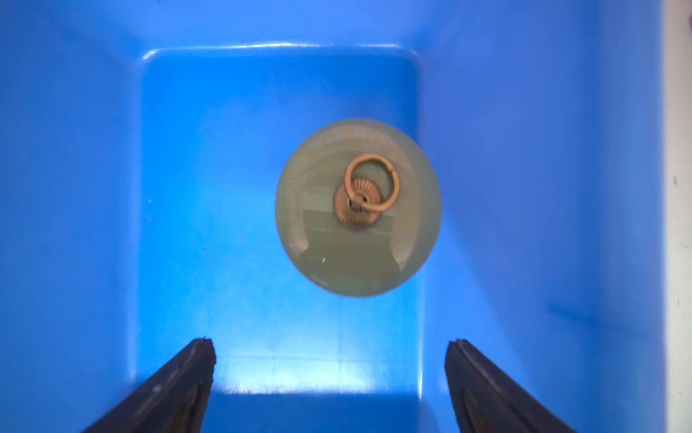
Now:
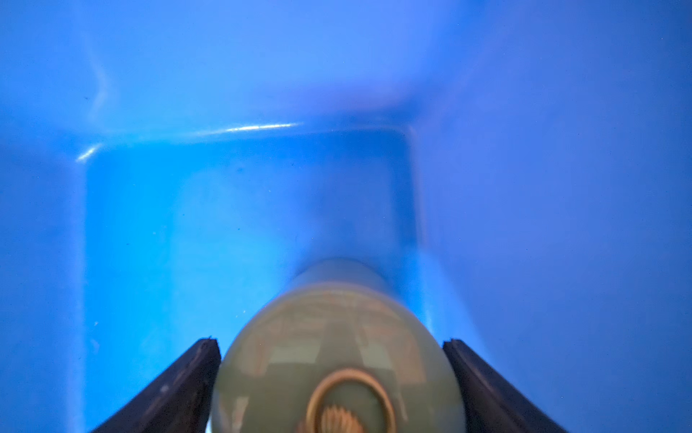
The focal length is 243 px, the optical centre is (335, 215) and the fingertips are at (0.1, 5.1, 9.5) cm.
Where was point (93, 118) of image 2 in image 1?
[155, 23]
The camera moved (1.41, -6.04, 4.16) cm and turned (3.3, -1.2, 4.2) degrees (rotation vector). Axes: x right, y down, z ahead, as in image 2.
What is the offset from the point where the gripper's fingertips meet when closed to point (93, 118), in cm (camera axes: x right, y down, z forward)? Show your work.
In image 1: (155, 23)
Lens distortion: small
Without the rotation = (155, 23) rotated by (-3.3, 1.2, -4.2) degrees = (157, 60)
Shift in x = 157 - 93 = 64 px
Pixels from centre = 157 - 335 = -178 px
Depth = (focal length · move right - pixels from centre · move ahead) / shift = (243 · 1.41 - (-178) · 4.16) / 64 = (342.63 - (-740.48)) / 64 = 1083.11 / 64 = 16.9 cm
Right of the camera ≈ -16.9 cm
Down from the camera ≈ -6.3 cm
Offset = (right, down, depth) - fingertips = (-16.9, -6.3, 16.9) - (0.1, 5.1, 9.5) = (-17.0, -11.4, 7.4) cm
Would closing now pinch that exact spot? no
